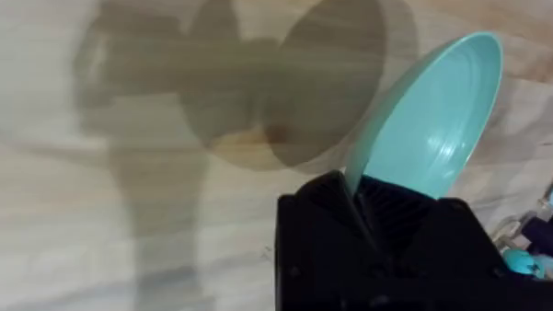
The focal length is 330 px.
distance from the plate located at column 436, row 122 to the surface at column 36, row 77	25.9 cm
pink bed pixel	not visible
